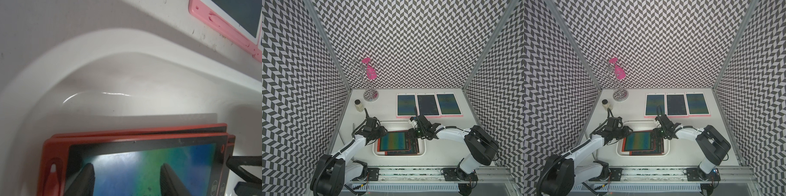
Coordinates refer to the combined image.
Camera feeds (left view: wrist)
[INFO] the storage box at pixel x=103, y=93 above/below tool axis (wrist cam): 30 mm up
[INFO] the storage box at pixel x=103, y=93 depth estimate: 125 mm
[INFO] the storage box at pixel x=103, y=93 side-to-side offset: 12 mm to the left
